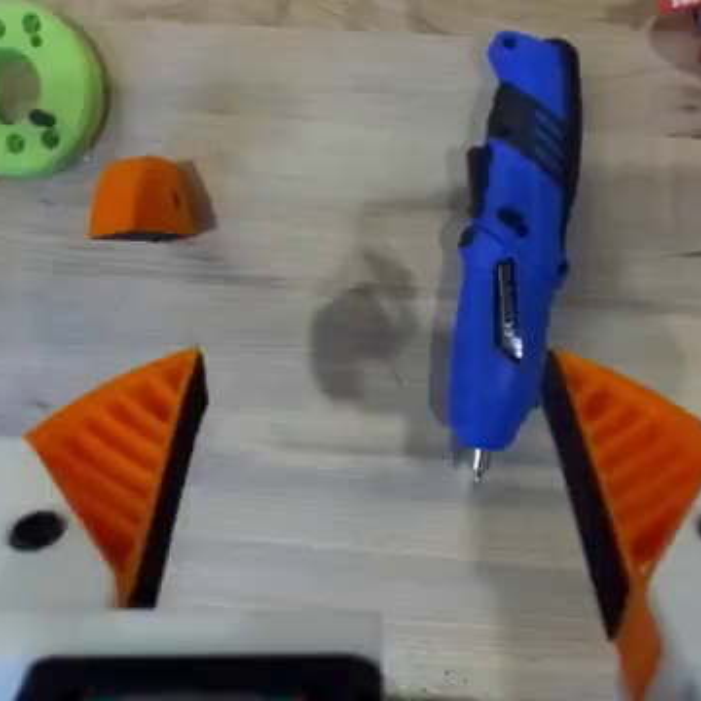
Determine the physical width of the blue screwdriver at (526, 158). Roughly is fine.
Probably around 2 in.

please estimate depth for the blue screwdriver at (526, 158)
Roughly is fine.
13 in, roughly.

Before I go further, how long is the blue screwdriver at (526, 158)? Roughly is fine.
My estimate is 8 in.

